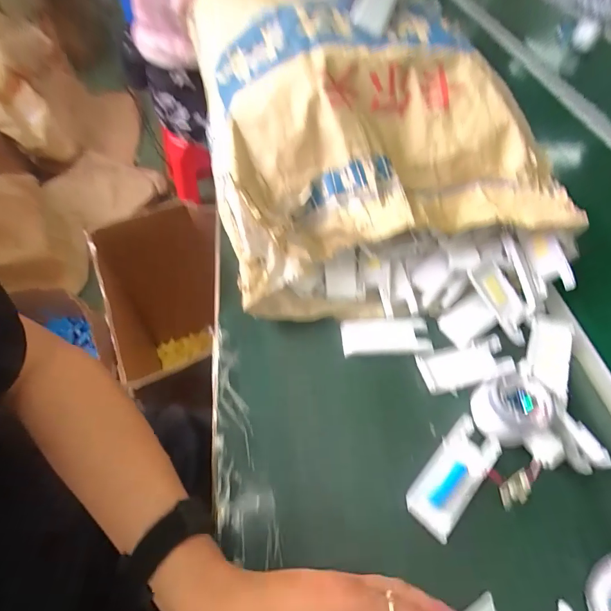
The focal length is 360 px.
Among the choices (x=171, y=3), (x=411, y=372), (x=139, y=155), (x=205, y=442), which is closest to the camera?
(x=411, y=372)

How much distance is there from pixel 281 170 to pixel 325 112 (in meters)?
0.080

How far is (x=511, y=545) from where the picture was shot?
0.331m

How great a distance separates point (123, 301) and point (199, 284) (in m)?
0.287

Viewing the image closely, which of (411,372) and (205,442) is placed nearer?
(411,372)

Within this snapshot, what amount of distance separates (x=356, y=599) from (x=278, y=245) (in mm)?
325

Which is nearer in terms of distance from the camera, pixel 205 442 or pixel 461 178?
pixel 461 178

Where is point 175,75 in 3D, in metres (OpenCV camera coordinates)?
(-0.402, -0.709, 1.125)

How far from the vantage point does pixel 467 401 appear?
387 millimetres

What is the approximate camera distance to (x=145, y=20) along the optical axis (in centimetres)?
104.9

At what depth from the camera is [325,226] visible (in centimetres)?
43.0

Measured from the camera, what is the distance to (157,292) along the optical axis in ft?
3.984

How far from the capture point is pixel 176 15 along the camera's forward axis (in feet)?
2.933

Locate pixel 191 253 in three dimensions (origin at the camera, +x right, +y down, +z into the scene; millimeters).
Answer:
(-338, -155, 1080)

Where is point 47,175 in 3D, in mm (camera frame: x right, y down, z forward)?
(-1326, -669, 1873)

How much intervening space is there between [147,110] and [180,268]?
744 mm

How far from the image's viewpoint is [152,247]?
3.590ft

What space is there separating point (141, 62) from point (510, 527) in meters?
1.522

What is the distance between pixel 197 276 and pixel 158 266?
127 mm

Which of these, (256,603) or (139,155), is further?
(139,155)

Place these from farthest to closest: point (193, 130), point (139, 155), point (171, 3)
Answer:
point (139, 155) > point (193, 130) > point (171, 3)

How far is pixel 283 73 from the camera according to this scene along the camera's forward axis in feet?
1.314

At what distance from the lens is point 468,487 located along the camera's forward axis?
0.331m
